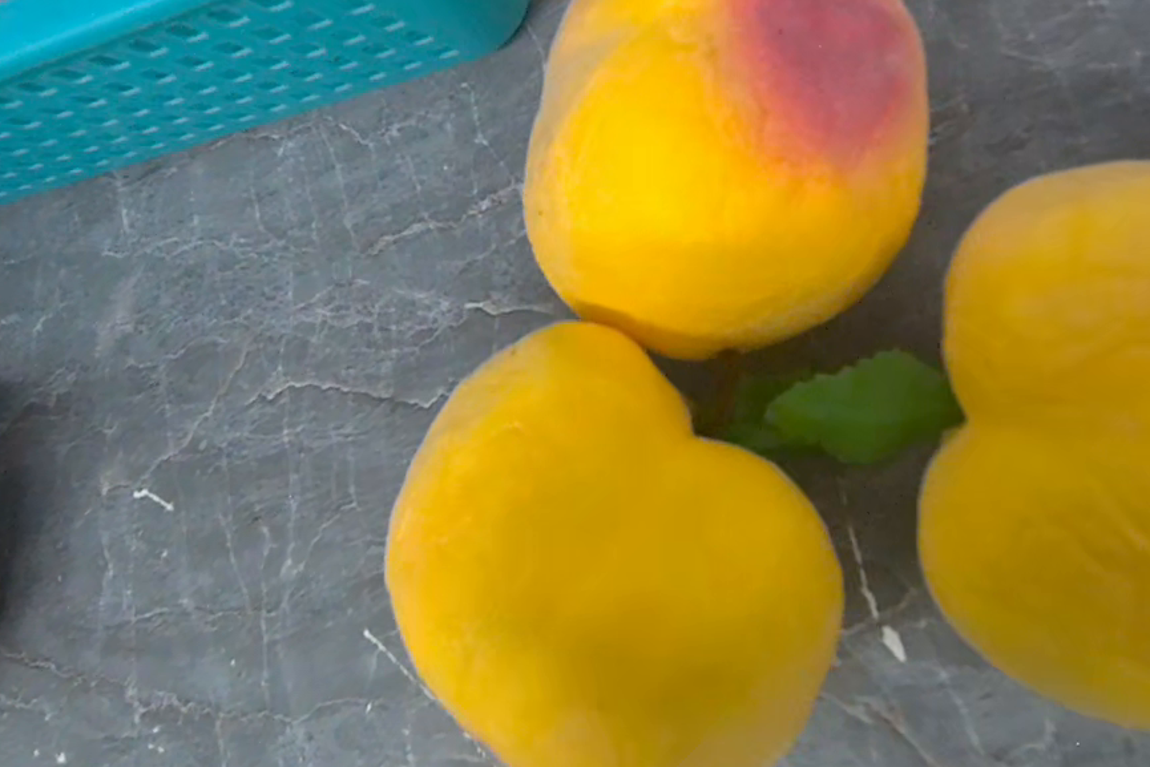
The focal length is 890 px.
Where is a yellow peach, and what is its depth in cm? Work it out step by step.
Pixel: (605, 572)
Edges: (464, 728), (744, 449)
Span in pixels = √((744 - 464)² + (728 - 449)²) = 395 px
True span ≈ 6.1 cm
Distance from the camera = focal length × true span / span in pixels = 890 × 6.1 / 395 = 13.7 cm
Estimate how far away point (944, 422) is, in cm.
14.4
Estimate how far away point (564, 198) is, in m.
0.153
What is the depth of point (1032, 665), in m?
0.124
